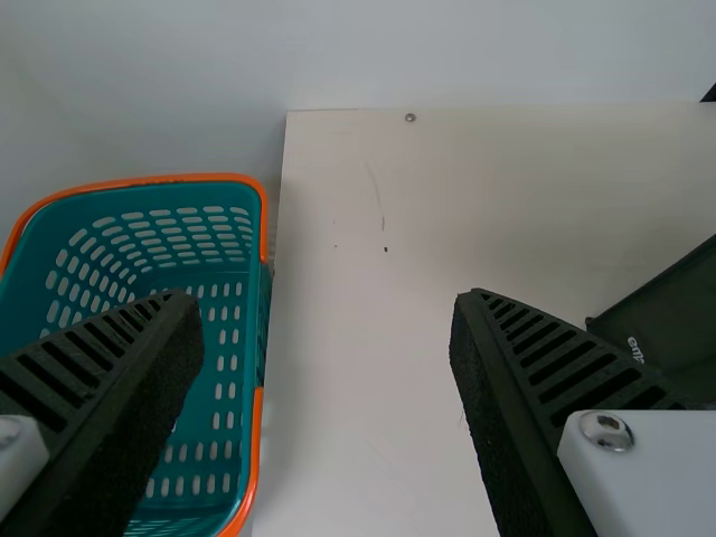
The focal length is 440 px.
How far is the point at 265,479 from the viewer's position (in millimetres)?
403

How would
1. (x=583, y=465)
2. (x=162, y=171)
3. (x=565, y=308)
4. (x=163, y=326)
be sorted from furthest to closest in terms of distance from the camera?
(x=162, y=171)
(x=565, y=308)
(x=163, y=326)
(x=583, y=465)

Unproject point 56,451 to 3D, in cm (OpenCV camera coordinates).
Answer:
(-4.7, 2.9, 6.7)

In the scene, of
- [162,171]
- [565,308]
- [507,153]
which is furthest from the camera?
[162,171]

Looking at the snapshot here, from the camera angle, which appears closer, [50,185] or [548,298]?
[548,298]

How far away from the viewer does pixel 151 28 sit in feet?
1.649

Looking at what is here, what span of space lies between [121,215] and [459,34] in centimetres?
46.7

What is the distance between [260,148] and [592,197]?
47.3cm

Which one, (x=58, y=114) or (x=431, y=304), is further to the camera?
(x=58, y=114)

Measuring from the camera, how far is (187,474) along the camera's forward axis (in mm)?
511

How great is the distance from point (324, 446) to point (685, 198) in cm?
51.3

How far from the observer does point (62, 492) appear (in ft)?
0.202

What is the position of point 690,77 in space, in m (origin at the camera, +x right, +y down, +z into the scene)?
(0.438, -0.242, 0.569)

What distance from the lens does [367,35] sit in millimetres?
514

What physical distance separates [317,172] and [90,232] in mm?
291

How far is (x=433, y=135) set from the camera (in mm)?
587

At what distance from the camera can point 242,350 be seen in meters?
0.583

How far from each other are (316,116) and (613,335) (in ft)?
1.484

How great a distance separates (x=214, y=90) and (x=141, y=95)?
0.331ft

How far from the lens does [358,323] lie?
47.0 centimetres

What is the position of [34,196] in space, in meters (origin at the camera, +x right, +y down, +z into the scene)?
(-0.438, -0.088, 0.584)

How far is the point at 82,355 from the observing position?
0.086 meters

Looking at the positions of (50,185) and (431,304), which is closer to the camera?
(431,304)
